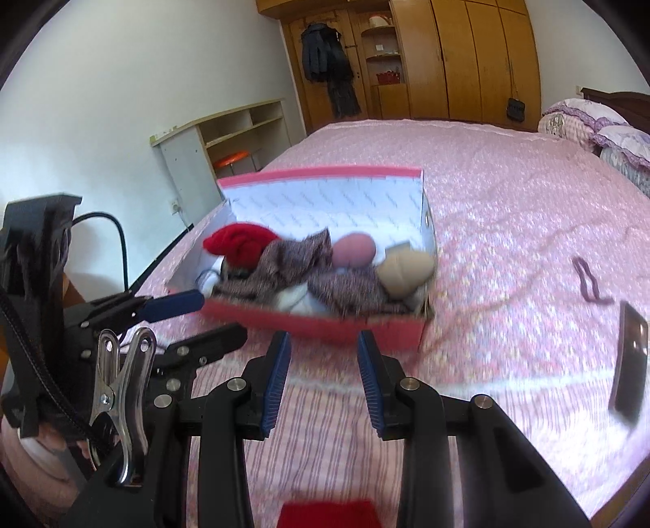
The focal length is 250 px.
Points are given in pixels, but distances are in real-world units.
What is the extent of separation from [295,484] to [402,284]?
17.4cm

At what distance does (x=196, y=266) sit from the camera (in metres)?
0.300

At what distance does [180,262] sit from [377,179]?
25.2 centimetres

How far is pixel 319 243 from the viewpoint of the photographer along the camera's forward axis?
243 mm

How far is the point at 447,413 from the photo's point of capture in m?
0.066

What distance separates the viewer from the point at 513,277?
208 millimetres

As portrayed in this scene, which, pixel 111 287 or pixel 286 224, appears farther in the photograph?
pixel 111 287

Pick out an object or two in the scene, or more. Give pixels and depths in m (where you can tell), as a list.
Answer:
- pink sock ball (354, 250): 0.239 m
- beige sock ball (404, 270): 0.180 m
- pink shoebox (317, 325): 0.190 m
- dark hair band (589, 284)
- dark phone-like slab (630, 362)
- brown-purple knit cloth (301, 260): 0.240 m

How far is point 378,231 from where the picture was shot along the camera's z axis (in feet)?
0.984

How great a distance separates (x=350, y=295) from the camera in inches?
7.94

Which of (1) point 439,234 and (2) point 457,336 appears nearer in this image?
(2) point 457,336

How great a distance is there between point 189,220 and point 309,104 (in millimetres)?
2457

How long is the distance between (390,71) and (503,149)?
8.115 ft

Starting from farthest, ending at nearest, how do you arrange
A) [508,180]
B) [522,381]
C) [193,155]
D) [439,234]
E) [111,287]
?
1. [193,155]
2. [111,287]
3. [508,180]
4. [439,234]
5. [522,381]

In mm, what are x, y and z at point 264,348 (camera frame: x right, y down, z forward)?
(-56, 73, 222)

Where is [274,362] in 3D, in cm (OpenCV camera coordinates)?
(-2.0, 3.6, 9.1)

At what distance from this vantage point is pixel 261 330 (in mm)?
236

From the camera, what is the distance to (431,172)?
0.454m
